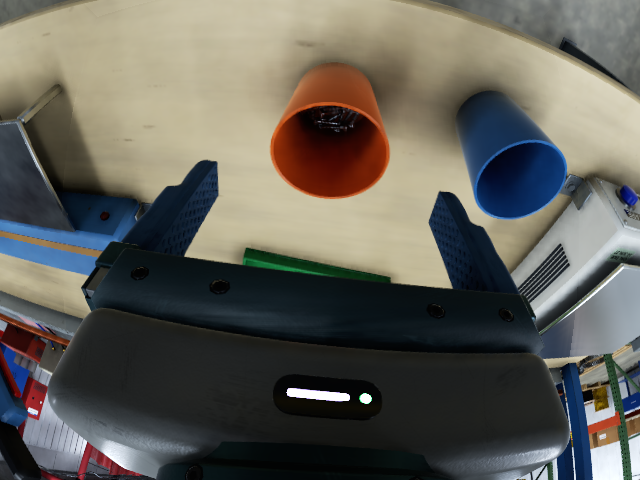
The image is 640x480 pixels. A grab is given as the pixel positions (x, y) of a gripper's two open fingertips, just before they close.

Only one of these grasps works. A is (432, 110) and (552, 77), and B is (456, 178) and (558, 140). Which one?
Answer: B

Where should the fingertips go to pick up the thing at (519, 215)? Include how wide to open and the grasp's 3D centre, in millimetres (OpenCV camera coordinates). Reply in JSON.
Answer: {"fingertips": [[460, 184], [556, 129]], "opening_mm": 90, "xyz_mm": [142, -62, 215]}

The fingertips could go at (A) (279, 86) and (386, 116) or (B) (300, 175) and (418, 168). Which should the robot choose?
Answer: A

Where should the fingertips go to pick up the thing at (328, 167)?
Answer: [[278, 96], [390, 107]]

